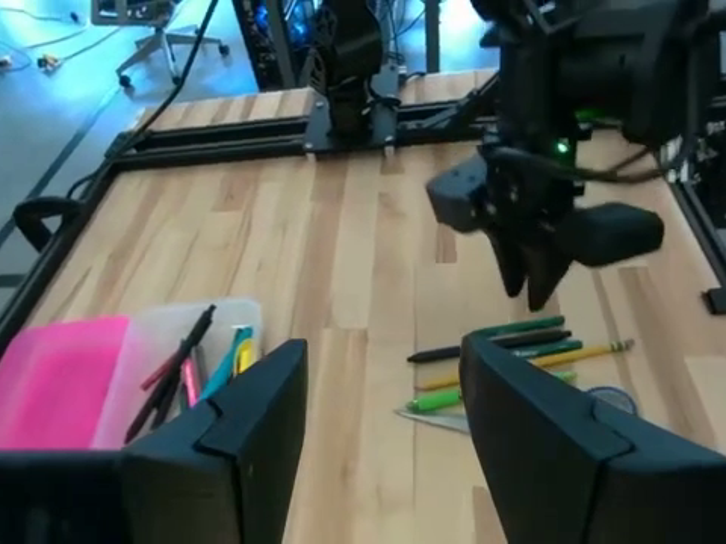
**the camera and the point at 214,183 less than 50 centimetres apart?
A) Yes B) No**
B

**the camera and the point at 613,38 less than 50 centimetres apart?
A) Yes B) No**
A

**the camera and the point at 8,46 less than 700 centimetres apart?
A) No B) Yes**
B

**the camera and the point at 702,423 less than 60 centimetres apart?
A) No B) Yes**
B

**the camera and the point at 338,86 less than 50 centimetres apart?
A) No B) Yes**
A

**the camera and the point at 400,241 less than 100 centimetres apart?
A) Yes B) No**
A

